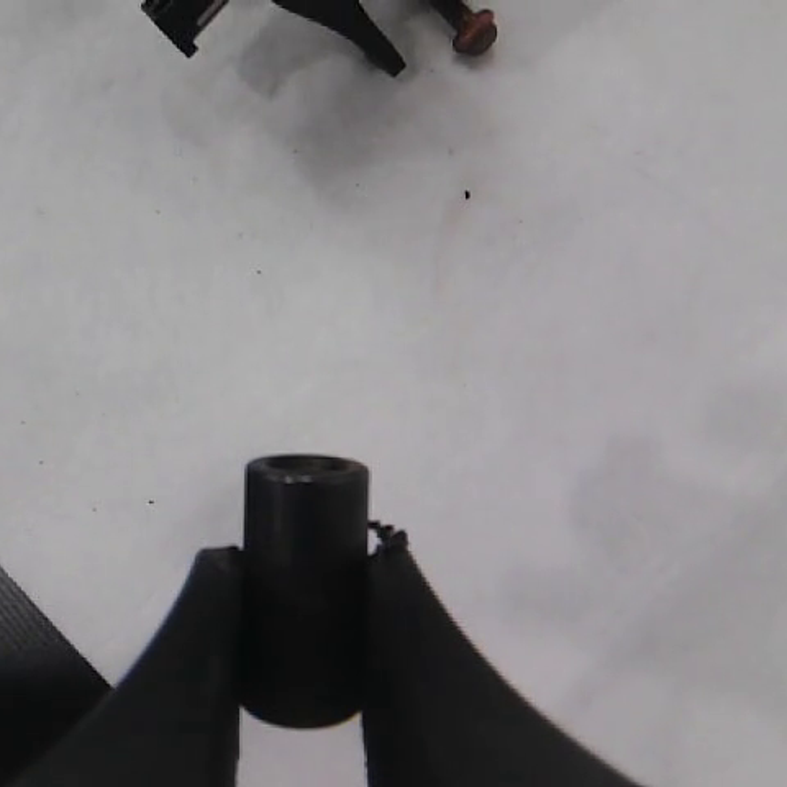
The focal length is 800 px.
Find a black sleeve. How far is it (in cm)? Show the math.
Pixel: (305, 510)
Endpoints: (301, 727), (307, 455)
Apparent size = sqrt((307 - 301)^2 + (727 - 455)^2) = 272 px
True size ≈ 3.5 cm
Distance from the camera = focal length * true size / apparent size = 800 * 3.5 / 272 = 10.3 cm
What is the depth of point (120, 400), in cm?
34.5
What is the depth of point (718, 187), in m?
0.344
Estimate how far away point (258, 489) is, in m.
0.109
